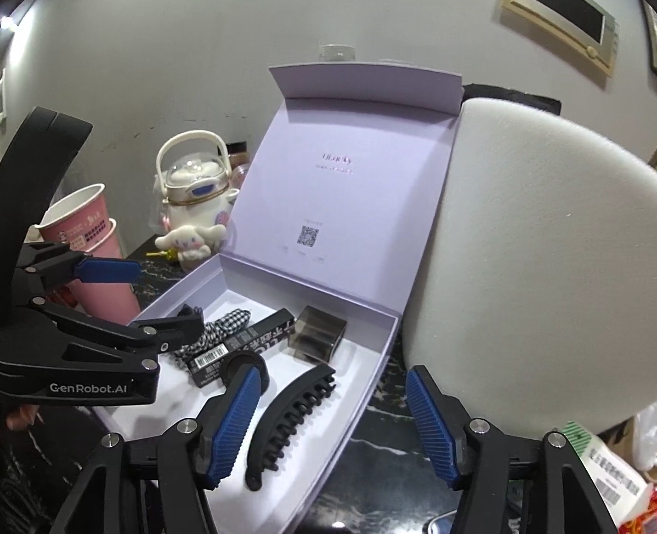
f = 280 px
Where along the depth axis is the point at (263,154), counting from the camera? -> 32 centimetres
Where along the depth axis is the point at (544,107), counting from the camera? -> 17 centimetres
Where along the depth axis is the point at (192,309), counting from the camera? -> 29 centimetres
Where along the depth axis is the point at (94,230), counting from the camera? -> 20 centimetres
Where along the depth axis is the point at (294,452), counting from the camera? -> 19 centimetres
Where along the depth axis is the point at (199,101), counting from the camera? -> 48 centimetres
